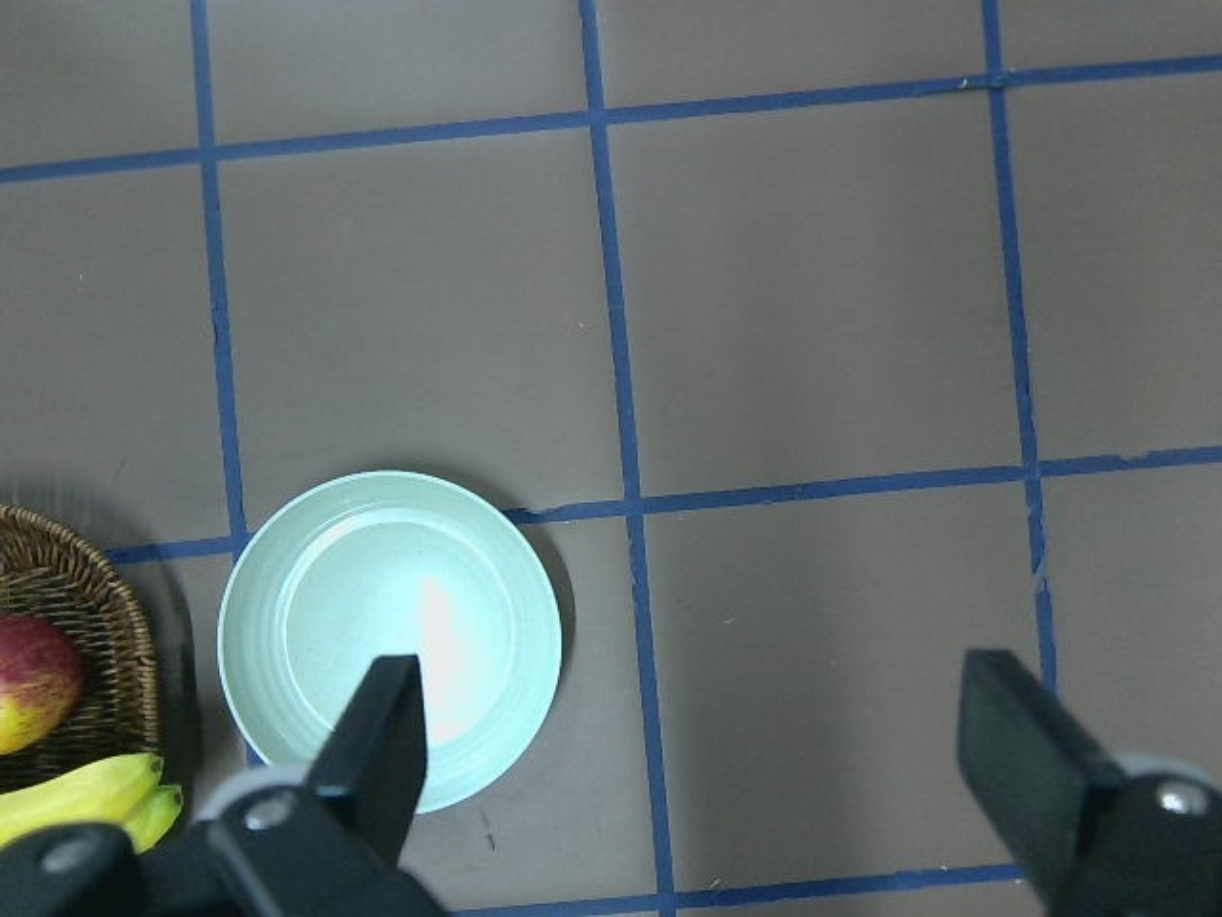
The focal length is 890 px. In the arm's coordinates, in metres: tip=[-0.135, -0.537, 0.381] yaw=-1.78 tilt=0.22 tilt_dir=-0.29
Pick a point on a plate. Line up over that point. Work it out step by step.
Plate: pixel (394, 640)
Where the gripper would land: (650, 529)
Error right in the image ≈ -0.153 m
Error up in the image ≈ -0.063 m
Image right, in the arm's axes = (cos(yaw), sin(yaw)) = (cos(-1.78), sin(-1.78)) = (-0.208, -0.978)
Image up, in the arm's axes = (-sin(yaw), cos(yaw)) = (0.978, -0.208)
Move = error right × image right + error up × image up = -0.153 × (-0.208, -0.978) + (-0.063) × (0.978, -0.208) = (-0.030, 0.163) m
Goal = tip + move = (-0.135, -0.537) + (-0.030, 0.163) = (-0.165, -0.374) m
Length of the move = √((-0.030)² + 0.163²) = 0.166 m
Lined up already (within 0.02 m)? 0.166 ≥ 0.02, so no
